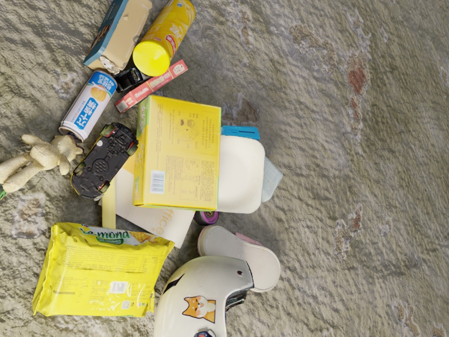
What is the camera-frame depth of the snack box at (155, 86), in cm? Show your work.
Edge pixels: (116, 108), (185, 64)
Physical size across the view ≈ 16.6 cm
Apparent size = √((185 - 116)² + (108 - 64)²) = 82 px
Focal length ≈ 430 px
Depth = focal length · physical size / apparent size = 430 · 16.6 / 82 = 87.0 cm
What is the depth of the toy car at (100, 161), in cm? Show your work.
Edge pixels: (127, 127), (80, 195)
Physical size across the view ≈ 14.8 cm
Apparent size = √((127 - 80)² + (195 - 127)²) = 83 px
Depth = focal length · physical size / apparent size = 430 · 14.8 / 83 = 76.7 cm
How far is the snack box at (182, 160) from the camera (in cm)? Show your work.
Edge pixels: (174, 98), (174, 208)
Physical size across the view ≈ 21.4 cm
Apparent size = 208 - 98 = 110 px
Depth = focal length · physical size / apparent size = 430 · 21.4 / 110 = 83.7 cm
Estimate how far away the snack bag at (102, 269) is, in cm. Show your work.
Edge pixels: (33, 312), (173, 243)
Physical size across the view ≈ 27.5 cm
Apparent size = √((173 - 33)² + (312 - 243)²) = 156 px
Depth = focal length · physical size / apparent size = 430 · 27.5 / 156 = 75.8 cm
